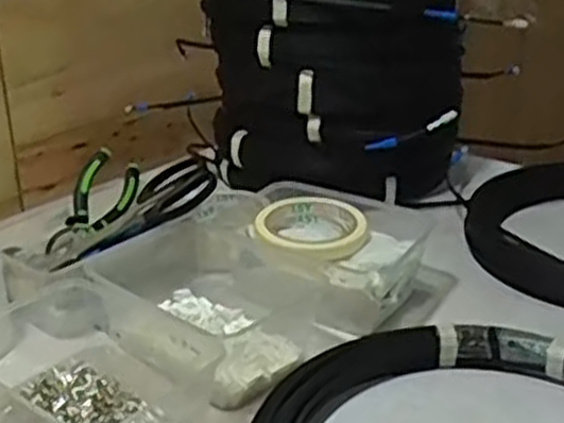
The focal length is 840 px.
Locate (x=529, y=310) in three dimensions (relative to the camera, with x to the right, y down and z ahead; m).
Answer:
(0.212, 0.085, 0.716)

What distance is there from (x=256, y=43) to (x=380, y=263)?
285 millimetres

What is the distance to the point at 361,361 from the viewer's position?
0.619 metres

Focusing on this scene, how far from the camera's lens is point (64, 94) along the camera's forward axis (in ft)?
3.401

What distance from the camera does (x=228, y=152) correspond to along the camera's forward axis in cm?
93.2

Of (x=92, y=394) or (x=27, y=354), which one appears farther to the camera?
(x=27, y=354)

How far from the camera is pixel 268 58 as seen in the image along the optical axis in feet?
2.774

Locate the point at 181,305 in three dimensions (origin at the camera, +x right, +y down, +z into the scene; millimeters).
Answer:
(-86, 80, 720)

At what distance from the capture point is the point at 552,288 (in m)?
0.722

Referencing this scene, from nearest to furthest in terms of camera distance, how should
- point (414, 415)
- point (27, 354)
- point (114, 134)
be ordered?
1. point (414, 415)
2. point (27, 354)
3. point (114, 134)

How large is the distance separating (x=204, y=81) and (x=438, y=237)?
16.80 inches

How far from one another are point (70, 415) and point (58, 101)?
0.544 meters

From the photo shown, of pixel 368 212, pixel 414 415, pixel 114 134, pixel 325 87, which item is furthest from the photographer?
pixel 114 134

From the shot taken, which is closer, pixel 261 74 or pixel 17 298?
pixel 17 298

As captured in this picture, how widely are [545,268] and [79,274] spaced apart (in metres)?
0.391

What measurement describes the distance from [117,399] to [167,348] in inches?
1.98

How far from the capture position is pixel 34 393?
604mm

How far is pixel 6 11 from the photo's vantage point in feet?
3.140

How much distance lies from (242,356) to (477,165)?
55.5 cm

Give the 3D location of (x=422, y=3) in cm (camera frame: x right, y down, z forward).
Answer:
(15.3, -22.7, 90.7)

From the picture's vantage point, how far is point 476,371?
636 millimetres

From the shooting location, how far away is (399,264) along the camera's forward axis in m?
0.687
